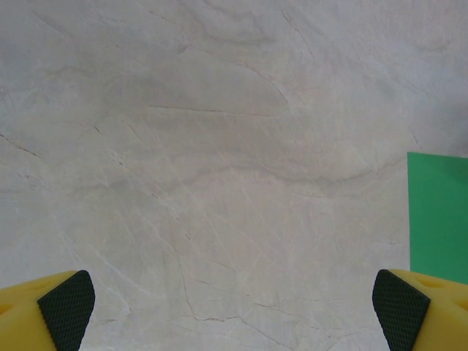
1. Should the hand be moved left or right to match up with the green paper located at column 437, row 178?
Options: right | left
right
2. So how far away from us is the green paper in this picture?
Options: 53.7 cm | 18.5 cm | 31.5 cm
31.5 cm
